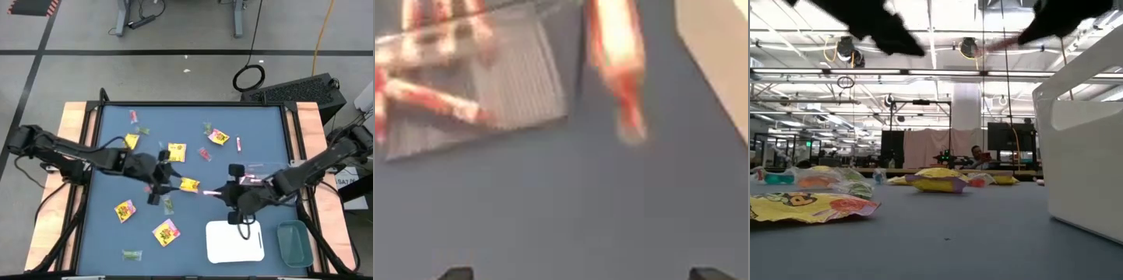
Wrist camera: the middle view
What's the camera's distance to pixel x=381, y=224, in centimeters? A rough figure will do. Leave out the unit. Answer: 34
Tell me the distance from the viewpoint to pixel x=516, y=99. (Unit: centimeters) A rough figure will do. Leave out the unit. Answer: 35
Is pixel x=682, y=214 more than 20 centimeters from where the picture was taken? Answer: yes
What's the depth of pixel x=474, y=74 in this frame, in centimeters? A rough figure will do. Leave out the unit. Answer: 32
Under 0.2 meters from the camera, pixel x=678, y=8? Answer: no
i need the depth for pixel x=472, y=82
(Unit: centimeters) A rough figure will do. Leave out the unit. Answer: 33
